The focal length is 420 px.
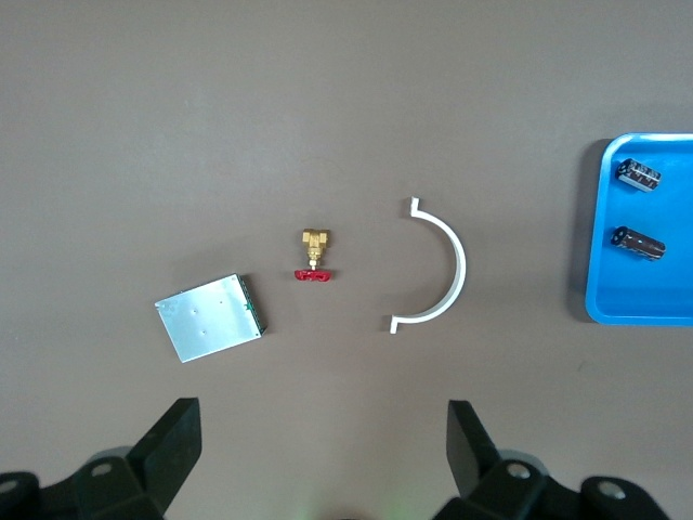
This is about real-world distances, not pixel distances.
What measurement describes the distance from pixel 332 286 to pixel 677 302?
508 millimetres

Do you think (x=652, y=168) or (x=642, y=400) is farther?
(x=642, y=400)

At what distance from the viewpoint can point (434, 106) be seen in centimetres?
57.7

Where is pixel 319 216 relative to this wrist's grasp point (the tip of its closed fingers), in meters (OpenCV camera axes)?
(-0.033, -0.133, 0.445)

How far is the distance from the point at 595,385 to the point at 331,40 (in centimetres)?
63.9

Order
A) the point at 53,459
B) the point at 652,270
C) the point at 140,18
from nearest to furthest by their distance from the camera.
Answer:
1. the point at 140,18
2. the point at 652,270
3. the point at 53,459

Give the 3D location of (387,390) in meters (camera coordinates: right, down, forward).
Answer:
(0.058, 0.196, 0.655)

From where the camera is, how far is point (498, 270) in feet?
2.020

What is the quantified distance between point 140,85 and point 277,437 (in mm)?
567

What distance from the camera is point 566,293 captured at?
0.619 meters

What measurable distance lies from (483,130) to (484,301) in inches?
9.68

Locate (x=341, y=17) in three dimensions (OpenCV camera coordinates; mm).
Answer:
(-11, -331, 559)

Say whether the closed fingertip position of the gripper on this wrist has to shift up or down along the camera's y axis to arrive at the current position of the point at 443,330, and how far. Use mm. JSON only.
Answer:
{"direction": "down", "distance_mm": 38}

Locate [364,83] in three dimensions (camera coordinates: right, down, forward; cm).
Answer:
(2.0, -24.8, 57.4)

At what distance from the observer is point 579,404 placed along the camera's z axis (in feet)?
2.134

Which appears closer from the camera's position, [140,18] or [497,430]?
[140,18]

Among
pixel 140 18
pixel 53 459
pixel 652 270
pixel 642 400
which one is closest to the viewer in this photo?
pixel 140 18

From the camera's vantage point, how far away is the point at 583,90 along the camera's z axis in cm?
56.7

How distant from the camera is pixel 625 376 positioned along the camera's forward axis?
64.0cm

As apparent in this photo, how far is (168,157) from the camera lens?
1.968ft

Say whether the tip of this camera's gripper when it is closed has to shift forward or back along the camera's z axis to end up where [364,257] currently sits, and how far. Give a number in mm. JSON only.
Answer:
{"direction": "forward", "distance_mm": 454}

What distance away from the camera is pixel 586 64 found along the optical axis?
0.561 meters

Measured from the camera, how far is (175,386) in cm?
66.5

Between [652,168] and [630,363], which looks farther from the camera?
[630,363]

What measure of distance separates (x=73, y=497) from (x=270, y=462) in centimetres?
64.8

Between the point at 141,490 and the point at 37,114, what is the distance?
0.685 m

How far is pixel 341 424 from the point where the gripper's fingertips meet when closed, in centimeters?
53.9
